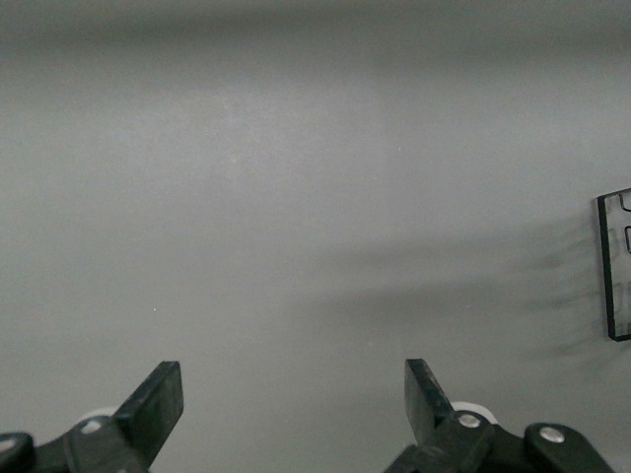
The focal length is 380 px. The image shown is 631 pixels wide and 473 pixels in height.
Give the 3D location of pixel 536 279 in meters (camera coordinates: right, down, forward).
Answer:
(0.326, 0.058, 0.566)

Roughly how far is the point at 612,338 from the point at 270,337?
52.3 cm

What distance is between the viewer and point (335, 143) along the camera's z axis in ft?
1.740

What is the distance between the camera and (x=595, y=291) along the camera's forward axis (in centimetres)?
57.0

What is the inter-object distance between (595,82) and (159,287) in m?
0.679

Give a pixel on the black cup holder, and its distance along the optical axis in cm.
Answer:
(615, 266), 56.4 cm

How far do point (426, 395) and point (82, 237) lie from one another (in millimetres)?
574

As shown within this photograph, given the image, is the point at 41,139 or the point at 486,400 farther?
the point at 486,400

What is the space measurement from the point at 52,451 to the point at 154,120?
19.69 inches

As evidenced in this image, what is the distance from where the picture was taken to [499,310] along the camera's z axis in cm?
57.4

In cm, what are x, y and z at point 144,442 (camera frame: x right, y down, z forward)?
(-5.5, 6.4, 12.1)

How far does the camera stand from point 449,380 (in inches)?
23.28

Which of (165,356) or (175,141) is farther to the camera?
(165,356)

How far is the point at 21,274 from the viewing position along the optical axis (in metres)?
0.558

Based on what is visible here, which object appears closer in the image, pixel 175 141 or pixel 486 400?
pixel 175 141

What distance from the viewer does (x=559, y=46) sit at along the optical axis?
20.14 inches

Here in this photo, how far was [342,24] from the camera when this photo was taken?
50.4 centimetres

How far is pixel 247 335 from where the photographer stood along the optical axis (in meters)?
0.577
